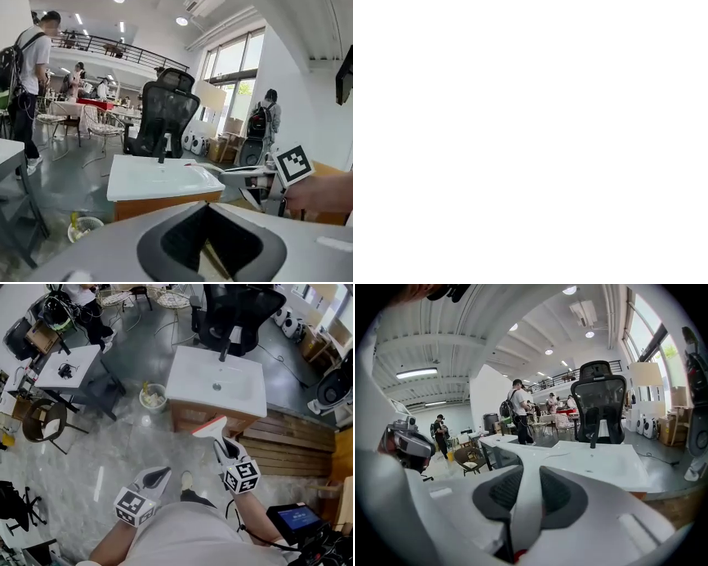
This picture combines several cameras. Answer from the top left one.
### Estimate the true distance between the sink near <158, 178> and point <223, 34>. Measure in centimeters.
Straight line: 578.2 cm.

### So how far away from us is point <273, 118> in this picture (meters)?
Its depth is about 1.324 m.

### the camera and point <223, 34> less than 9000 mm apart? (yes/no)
yes

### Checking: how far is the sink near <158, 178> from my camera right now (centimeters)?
The camera is 66.0 cm from the sink near <158, 178>.

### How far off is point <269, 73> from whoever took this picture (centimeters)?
Looks like 213.8 cm.

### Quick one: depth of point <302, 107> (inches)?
That's 58.1 in.

